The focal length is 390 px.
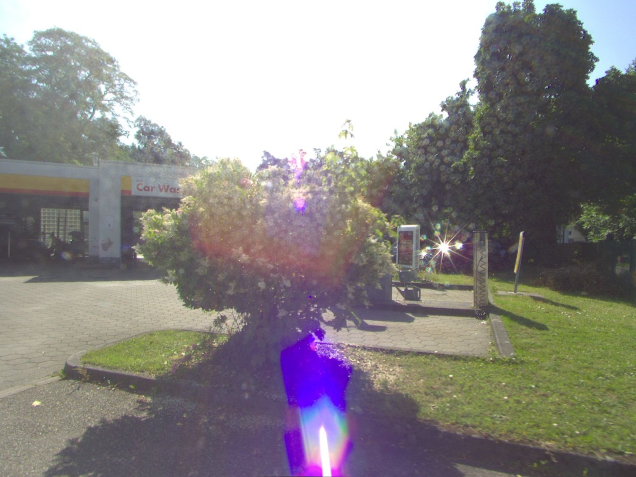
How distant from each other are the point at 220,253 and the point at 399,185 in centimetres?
2293

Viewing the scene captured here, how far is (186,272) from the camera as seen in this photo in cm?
391

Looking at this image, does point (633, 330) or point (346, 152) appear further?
point (633, 330)

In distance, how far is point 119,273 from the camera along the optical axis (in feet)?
45.9

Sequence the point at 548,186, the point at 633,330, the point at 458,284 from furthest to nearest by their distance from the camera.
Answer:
the point at 548,186 > the point at 458,284 > the point at 633,330

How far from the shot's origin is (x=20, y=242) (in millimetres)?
24126

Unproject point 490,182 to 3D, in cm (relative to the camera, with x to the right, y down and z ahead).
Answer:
(651, -205, 1514)

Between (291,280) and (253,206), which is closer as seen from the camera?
(291,280)

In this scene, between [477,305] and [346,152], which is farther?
[477,305]

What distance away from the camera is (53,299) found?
8.86 metres

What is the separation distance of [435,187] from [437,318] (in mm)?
13128

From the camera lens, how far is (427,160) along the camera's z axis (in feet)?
64.8

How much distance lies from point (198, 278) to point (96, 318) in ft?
15.4

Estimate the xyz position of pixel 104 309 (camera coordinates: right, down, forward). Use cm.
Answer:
(-446, 143, 793)

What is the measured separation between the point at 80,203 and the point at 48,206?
79.9 inches

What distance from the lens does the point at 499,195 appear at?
14.7 metres

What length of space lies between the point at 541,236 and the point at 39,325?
17.0m

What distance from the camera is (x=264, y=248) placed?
3.84 meters

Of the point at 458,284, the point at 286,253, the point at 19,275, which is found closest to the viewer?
the point at 286,253

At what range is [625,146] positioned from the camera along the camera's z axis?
44.4 feet

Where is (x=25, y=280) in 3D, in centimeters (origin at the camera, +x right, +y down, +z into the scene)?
(-893, 122, 1153)

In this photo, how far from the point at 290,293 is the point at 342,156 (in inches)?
52.3

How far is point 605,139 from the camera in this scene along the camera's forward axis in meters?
13.3
